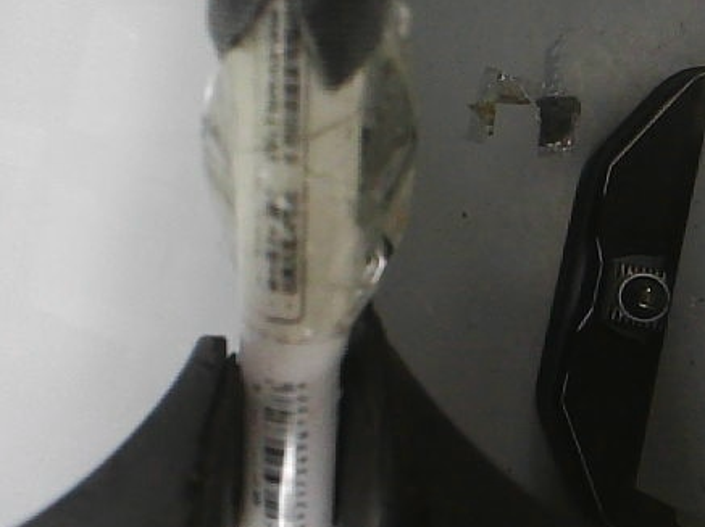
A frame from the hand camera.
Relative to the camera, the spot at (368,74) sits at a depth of 3.3 inches.
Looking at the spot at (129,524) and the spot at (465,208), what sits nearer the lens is the spot at (129,524).
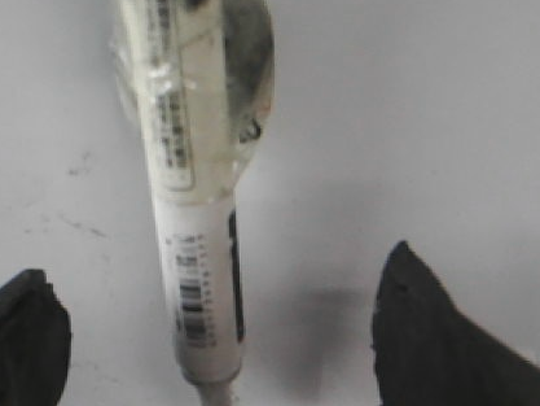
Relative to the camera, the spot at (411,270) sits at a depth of 4.5 inches.
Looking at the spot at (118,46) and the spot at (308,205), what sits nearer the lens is the spot at (118,46).
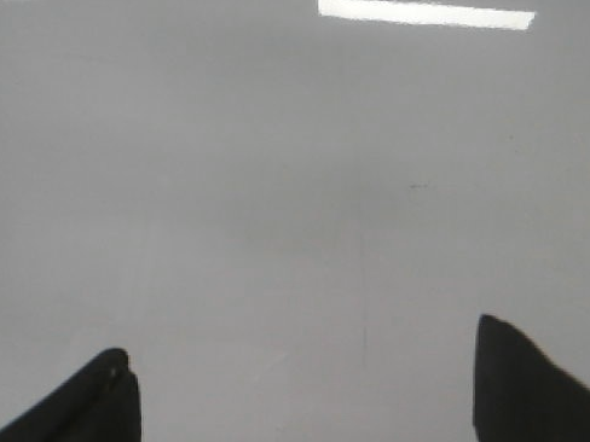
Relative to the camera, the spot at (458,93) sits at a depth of 11.9 inches.
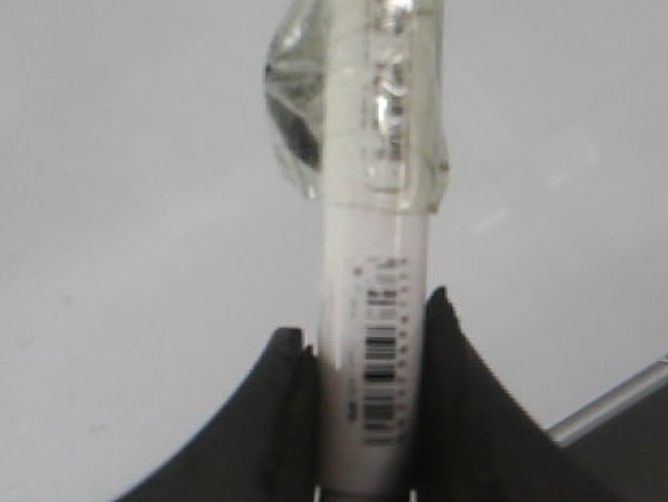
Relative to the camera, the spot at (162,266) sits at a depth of 13.4 inches.
